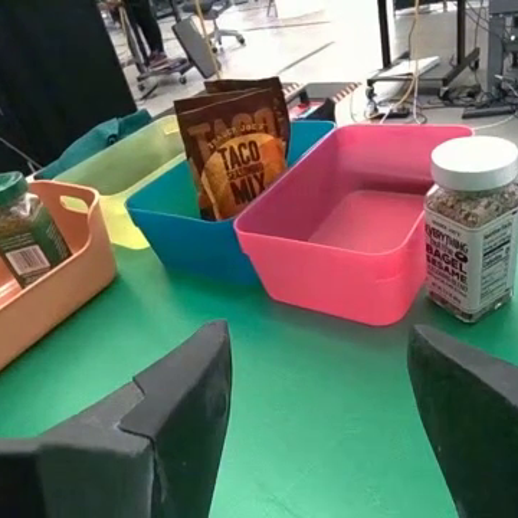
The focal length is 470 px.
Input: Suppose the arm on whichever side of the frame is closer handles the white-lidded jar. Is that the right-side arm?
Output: yes
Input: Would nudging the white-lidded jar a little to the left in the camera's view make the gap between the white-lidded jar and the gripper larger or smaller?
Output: smaller
